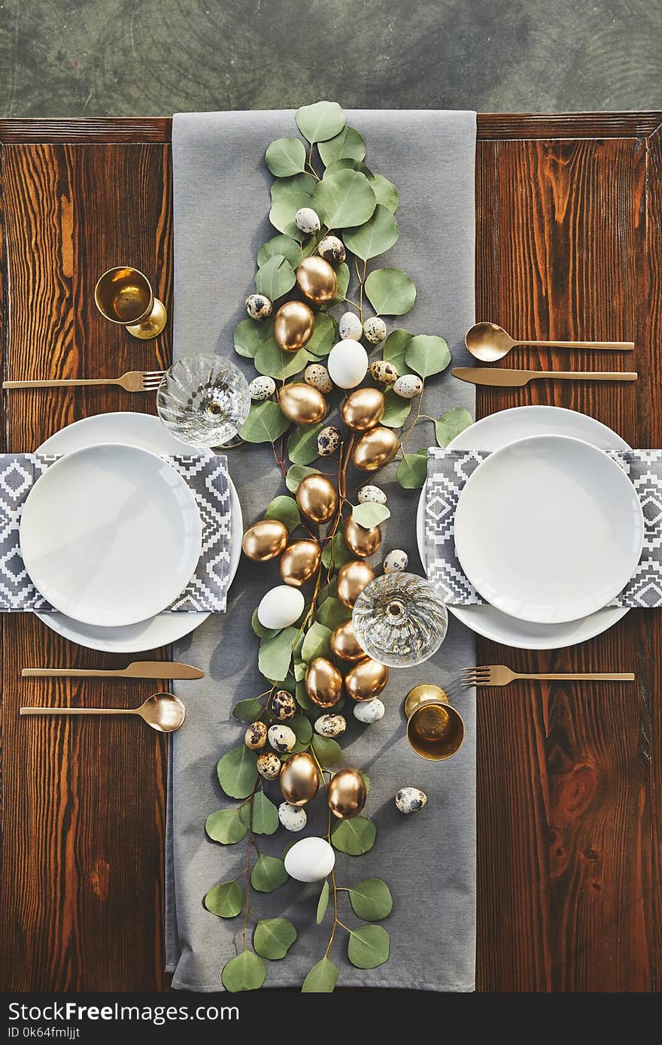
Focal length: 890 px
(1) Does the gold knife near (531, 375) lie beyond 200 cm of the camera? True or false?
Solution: False.
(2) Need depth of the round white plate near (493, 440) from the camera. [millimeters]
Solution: ~1004 mm.
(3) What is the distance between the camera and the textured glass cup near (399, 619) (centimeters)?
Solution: ~95.8 cm.
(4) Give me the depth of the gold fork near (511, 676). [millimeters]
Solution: ~1004 mm.
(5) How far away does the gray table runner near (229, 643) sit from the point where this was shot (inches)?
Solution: ~39.7 in.
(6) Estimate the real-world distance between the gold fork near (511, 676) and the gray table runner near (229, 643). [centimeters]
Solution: ~32.0 cm.
